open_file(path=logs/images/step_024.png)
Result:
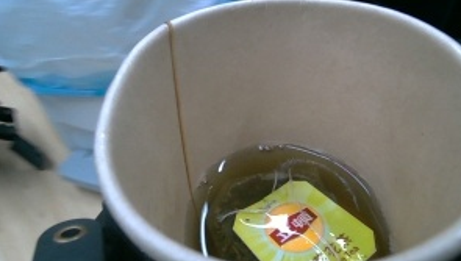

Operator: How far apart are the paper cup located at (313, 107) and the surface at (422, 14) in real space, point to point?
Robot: About 195.3 cm apart.
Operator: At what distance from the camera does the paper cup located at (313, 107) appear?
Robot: I'd estimate 12.4 cm.
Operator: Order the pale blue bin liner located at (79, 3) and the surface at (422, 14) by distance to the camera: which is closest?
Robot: The pale blue bin liner located at (79, 3).
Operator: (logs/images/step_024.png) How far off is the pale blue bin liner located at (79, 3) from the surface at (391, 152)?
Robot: 21.1 cm
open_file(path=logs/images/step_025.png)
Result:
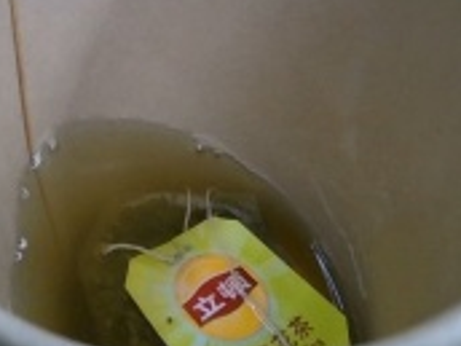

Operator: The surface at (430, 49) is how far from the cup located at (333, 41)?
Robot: About 1.8 cm apart.
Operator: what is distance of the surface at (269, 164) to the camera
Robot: Somewhere near 13.6 cm.
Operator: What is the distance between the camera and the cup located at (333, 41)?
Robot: 10.4 cm from the camera.
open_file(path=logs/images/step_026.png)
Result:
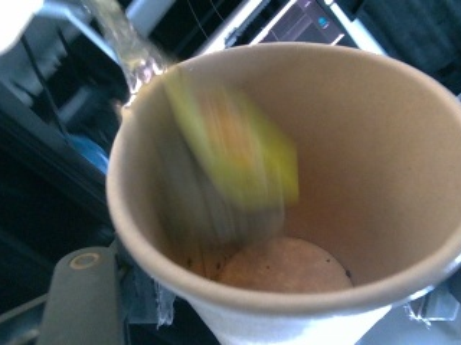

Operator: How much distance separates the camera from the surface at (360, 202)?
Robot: The surface at (360, 202) sits about 11.7 cm away.
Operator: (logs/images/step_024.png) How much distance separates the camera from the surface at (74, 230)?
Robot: Its depth is about 7.0 cm.
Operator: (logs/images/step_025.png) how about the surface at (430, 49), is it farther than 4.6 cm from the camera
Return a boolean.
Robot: true
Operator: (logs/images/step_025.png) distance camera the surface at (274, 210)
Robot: Depth: 13.9 cm.
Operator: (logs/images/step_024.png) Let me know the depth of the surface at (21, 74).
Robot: The surface at (21, 74) sits about 28.3 cm away.
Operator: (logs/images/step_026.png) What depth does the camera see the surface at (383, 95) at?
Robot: Somewhere near 8.6 cm.
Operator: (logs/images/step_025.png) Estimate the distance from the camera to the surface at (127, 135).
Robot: I'd say 12.5 cm.
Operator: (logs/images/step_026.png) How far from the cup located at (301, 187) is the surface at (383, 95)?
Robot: Approximately 6.7 cm.
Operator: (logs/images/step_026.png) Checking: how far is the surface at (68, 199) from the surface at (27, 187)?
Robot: The distance is about 14.1 cm.
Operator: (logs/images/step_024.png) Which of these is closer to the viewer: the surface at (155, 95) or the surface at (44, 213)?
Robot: That would be the surface at (155, 95).
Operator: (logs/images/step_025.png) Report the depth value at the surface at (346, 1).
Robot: The camera is 9.8 cm from the surface at (346, 1).
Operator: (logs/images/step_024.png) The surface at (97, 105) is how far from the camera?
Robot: 29.9 cm, roughly.
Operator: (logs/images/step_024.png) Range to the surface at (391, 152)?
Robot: 10.0 cm or so.
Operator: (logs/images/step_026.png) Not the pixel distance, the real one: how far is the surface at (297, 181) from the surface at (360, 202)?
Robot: Just about 3.3 cm.
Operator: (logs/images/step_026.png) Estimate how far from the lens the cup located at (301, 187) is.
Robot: 14.5 cm or so.
